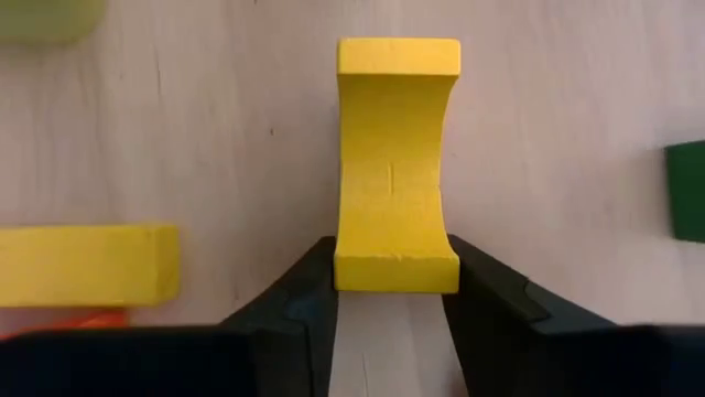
3D distance between the spot at pixel [320, 129] and the spot at pixel [22, 129] ... 10.7 centimetres.
camera-to-spot at pixel [22, 129] distance ... 12.7 centimetres.
depth at the spot at pixel [405, 207] ... 9.4 centimetres.
depth to the spot at pixel [60, 18] ... 12.4 centimetres.
depth to the spot at pixel [585, 84] ... 12.2 centimetres.
